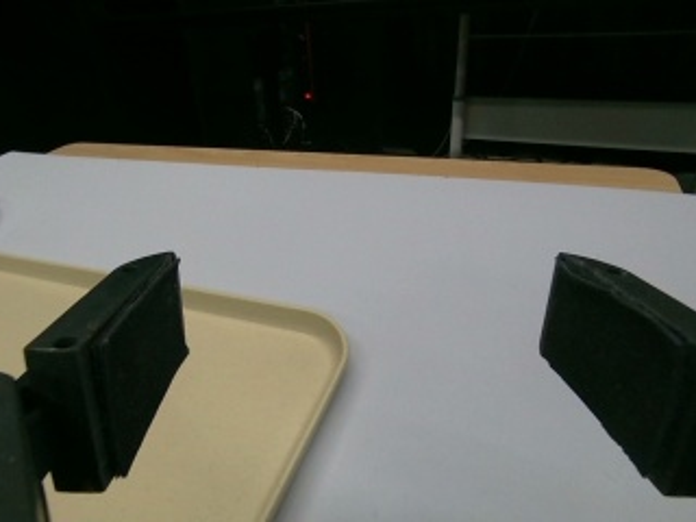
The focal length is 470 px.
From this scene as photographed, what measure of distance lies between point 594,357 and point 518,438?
0.141 meters

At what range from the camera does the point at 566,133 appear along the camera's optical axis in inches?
61.77

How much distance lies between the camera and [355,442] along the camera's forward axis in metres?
0.214

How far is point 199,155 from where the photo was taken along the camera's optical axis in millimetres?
617

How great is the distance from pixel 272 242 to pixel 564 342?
0.287 m

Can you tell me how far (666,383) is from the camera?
7.2 cm

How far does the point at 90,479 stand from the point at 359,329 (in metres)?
0.214

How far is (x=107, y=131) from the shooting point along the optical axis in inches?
54.22

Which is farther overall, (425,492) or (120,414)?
(425,492)

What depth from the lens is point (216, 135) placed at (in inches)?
61.48

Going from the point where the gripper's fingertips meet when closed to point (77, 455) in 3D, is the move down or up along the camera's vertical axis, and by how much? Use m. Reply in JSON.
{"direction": "down", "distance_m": 0.022}

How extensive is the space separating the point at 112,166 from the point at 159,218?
0.174 meters

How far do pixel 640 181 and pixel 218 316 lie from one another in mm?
406

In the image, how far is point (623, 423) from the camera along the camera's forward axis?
82 millimetres

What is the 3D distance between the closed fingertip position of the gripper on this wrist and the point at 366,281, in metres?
0.202

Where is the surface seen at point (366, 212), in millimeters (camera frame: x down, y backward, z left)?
(-41, -395, -15)

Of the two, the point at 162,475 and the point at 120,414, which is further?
the point at 162,475

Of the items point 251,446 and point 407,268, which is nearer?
point 251,446

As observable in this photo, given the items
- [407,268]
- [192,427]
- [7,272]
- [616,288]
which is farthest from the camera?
[7,272]

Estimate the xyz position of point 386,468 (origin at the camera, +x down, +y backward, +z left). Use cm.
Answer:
(8.9, -20.2, -1.6)

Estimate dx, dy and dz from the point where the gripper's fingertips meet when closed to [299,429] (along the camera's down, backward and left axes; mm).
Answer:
(71, -103, 25)

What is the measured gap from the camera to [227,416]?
224 millimetres

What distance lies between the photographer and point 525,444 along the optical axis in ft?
0.685

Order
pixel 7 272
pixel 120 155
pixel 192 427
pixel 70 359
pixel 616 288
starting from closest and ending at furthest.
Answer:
pixel 70 359 → pixel 616 288 → pixel 192 427 → pixel 7 272 → pixel 120 155

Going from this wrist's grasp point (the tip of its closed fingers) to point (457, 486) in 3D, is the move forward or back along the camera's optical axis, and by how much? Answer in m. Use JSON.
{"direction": "forward", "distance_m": 0.082}

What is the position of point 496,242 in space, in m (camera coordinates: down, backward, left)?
(-0.013, -0.342, -0.105)

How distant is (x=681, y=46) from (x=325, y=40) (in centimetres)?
114.7
